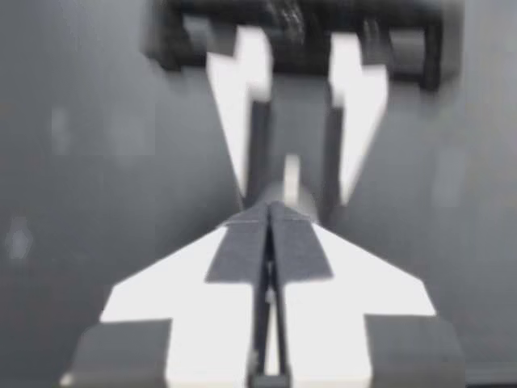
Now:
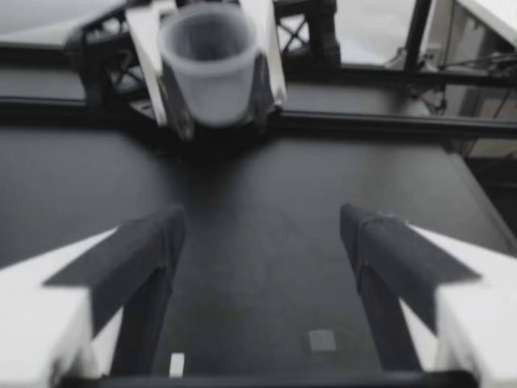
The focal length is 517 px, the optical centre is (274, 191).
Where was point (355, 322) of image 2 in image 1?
[485, 170]
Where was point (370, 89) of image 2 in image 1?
out of view
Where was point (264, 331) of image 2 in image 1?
[384, 167]
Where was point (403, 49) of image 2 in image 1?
out of view
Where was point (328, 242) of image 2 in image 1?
[459, 81]
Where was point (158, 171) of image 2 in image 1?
out of view
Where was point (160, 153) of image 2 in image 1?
out of view
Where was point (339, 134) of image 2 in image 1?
out of view
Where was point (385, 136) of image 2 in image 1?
out of view
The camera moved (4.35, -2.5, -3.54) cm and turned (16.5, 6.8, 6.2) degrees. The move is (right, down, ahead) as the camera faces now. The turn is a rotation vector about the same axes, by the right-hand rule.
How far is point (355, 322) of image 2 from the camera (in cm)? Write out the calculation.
In image 1: (485, 170)
Lens distortion: small
Corrected for the turn = (485, 170) rotated by (-16.5, -6.8, -6.2) degrees = (425, 300)
Shift in x = 425 - 355 = 70 px
Pixels from centre = 425 - 274 = 151 px
Depth = (focal length * move right - pixels from centre * move ahead) / shift = (517 * 4.35 - 151 * (-3.54)) / 70 = (2248.95 - (-534.54)) / 70 = 2783.49 / 70 = 39.8 cm
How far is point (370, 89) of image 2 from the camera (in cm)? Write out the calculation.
In image 1: out of view, so can't triangulate
Depth by eye ~ 75.1 cm
